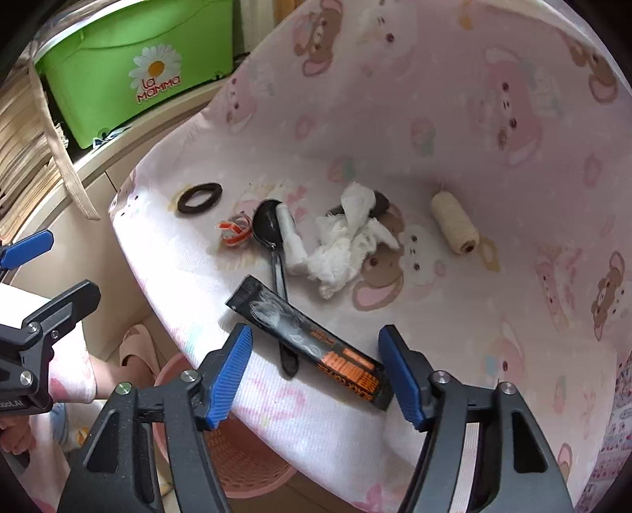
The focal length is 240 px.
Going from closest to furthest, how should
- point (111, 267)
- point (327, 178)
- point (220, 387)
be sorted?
point (220, 387)
point (327, 178)
point (111, 267)

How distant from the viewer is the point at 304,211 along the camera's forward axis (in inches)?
7.08

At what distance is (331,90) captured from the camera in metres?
0.18

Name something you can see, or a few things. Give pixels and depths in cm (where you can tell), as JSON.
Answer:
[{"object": "red-and-white scrap", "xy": [235, 233], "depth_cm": 15.4}, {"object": "white paper roll", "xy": [292, 237], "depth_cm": 15.0}, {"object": "pink bear-print cloth", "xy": [474, 316], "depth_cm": 13.1}, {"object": "black spoon", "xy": [269, 225], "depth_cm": 15.7}, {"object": "black ring", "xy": [200, 197]}, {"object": "cream thread spool", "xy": [454, 221]}]

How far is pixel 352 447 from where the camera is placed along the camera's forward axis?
93mm

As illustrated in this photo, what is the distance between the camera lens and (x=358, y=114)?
0.18 meters

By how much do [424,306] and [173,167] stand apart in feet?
0.85

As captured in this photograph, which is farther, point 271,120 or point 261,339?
point 271,120

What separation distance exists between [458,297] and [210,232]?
0.18 m

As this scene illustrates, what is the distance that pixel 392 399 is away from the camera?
0.11 meters

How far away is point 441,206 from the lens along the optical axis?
163 mm

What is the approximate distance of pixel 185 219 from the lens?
6.97 inches

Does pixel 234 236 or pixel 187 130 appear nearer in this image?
pixel 234 236

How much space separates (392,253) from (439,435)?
0.12 metres

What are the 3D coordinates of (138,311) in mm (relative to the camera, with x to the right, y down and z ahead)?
(-486, 123, 528)

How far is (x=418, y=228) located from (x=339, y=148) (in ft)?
0.34

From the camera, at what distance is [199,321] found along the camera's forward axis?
0.13 m

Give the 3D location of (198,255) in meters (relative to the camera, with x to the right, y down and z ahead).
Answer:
(-0.082, -0.007, 0.156)
